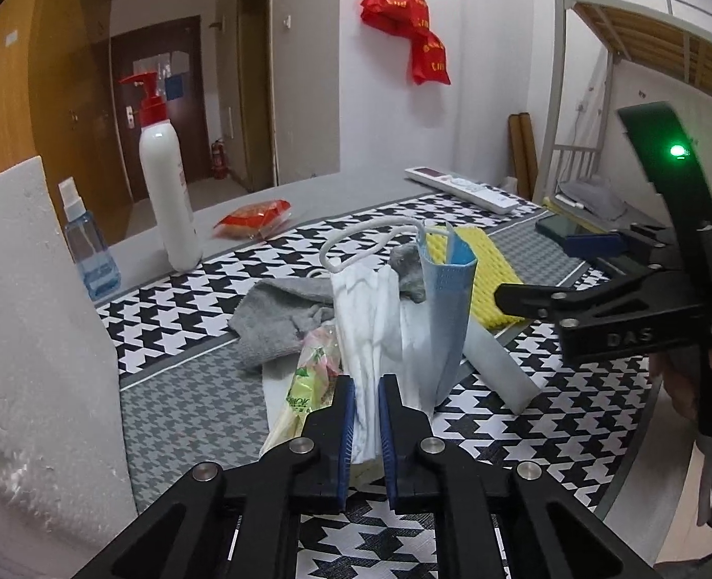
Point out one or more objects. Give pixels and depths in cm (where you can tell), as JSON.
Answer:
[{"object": "white foam block", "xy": [20, 356]}, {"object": "blue face mask", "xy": [443, 320], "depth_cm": 12.8}, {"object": "grey sock", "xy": [281, 318], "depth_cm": 20.9}, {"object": "green-printed packet", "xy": [307, 387], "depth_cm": 12.9}]

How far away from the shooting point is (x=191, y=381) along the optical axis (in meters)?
0.179

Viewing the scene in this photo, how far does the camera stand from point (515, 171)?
1.992 m

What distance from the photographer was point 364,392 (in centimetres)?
12.0

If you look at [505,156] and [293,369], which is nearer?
[293,369]

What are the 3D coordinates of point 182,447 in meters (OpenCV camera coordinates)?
(-0.098, 0.087, 0.141)

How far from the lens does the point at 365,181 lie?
0.483 m

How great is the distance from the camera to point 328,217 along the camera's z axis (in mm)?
368

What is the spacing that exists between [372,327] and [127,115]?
3.863 m

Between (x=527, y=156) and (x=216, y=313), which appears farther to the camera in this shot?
(x=527, y=156)

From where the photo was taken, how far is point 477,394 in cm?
17.0

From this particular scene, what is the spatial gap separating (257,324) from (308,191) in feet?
0.957

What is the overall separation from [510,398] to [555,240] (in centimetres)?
26.2

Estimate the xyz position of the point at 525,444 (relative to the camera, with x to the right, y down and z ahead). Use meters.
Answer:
(0.093, 0.085, 0.140)

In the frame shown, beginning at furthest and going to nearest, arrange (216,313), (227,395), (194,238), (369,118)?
(369,118) → (194,238) → (216,313) → (227,395)

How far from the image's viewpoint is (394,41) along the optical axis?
3.650 feet

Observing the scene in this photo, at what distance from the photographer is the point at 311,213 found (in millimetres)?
380
